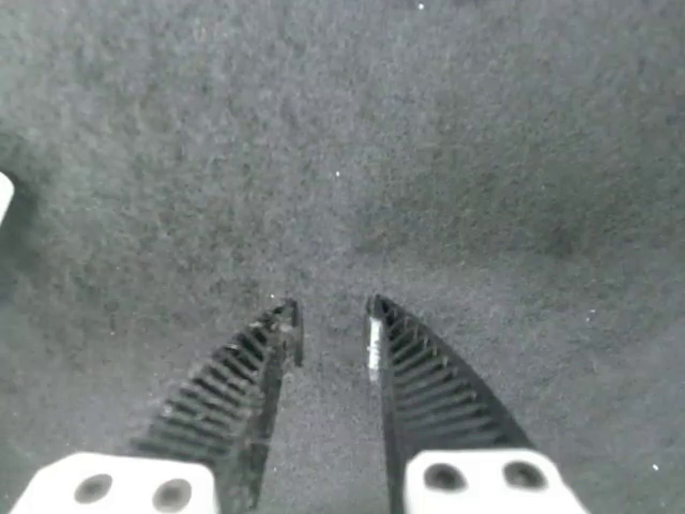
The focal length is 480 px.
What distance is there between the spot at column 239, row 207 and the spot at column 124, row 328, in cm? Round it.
6 centimetres
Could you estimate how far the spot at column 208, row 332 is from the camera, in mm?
152 millimetres
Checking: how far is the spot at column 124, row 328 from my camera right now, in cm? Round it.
15 centimetres
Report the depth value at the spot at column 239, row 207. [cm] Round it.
13 centimetres
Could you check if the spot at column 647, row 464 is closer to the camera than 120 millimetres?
no
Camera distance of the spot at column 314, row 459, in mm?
178 millimetres
